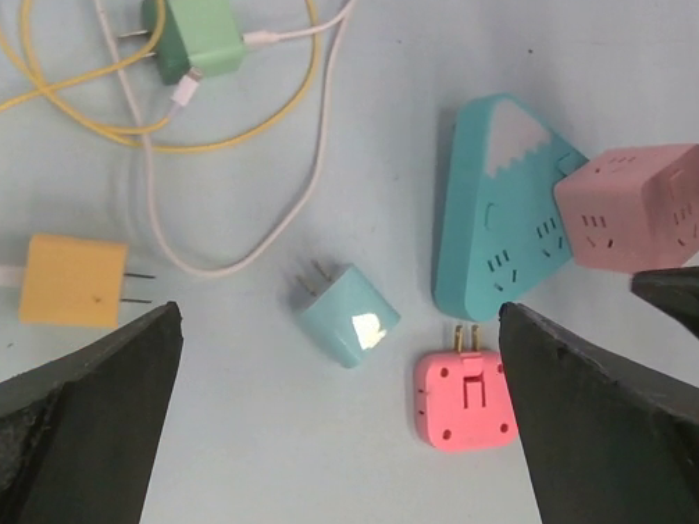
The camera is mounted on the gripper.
If this photo were turned upside down, which would then appear higher in it: the pink square plug near 462,398 or the pink cube plug near 638,210?
Answer: The pink square plug.
If the photo were cut along a vertical line running between the pink cube plug near 638,210 and the green charger near 203,38, which piece would hold the green charger near 203,38, the right or left one?
Answer: Left.
In a horizontally flipped print of this photo, which half, left or right, should you tell a friend to check for the light blue plug near 502,245?
Answer: Left.
If I exchange the positions of the pink square plug near 462,398 and the green charger near 203,38, which way does the pink square plug near 462,398 travel in this photo, right or left?
Answer: Left.
Were the pink cube plug near 638,210 and the light blue plug near 502,245 swapped, would the camera then see the pink cube plug near 638,210 to the right or left of the light blue plug near 502,245?
Answer: Left.
